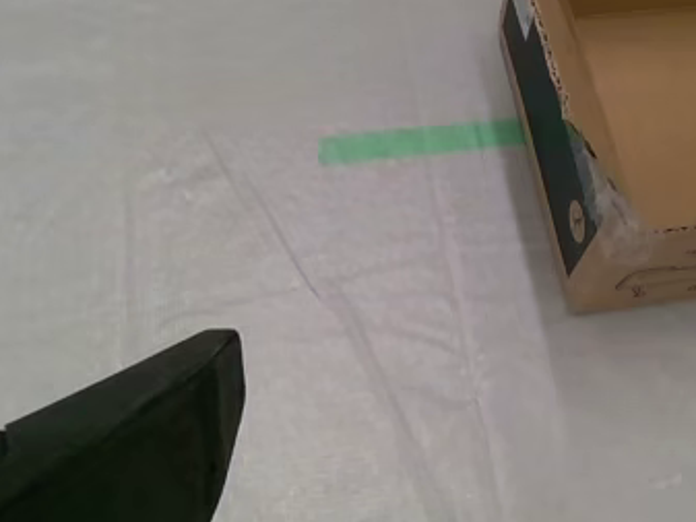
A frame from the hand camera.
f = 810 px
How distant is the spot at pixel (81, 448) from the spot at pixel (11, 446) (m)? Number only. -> 0.006
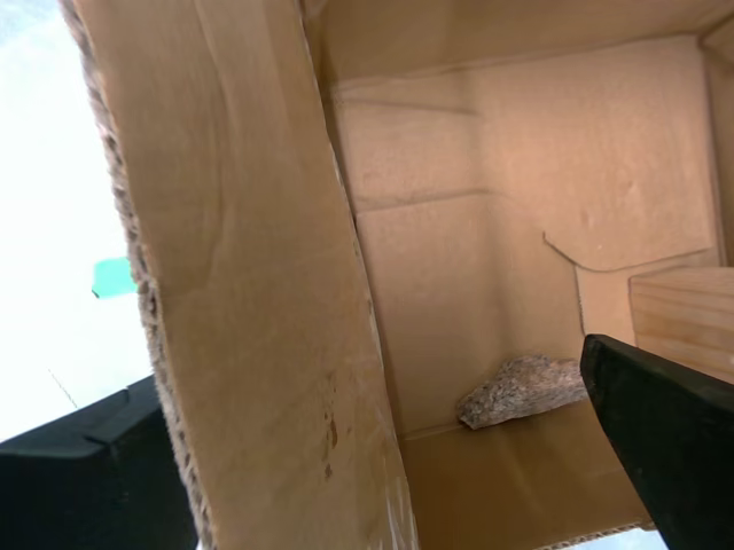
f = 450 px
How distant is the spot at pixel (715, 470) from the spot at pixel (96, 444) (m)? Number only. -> 0.089
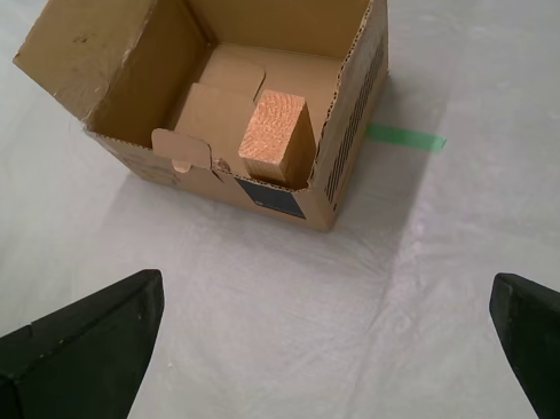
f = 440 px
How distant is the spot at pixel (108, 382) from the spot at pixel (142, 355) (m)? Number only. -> 0.014
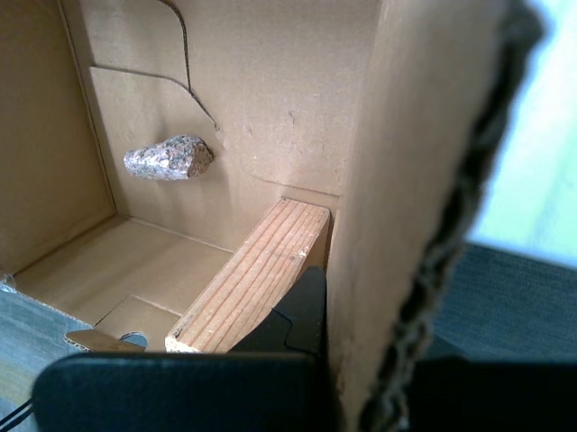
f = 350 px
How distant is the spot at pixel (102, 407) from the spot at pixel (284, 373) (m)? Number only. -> 0.020
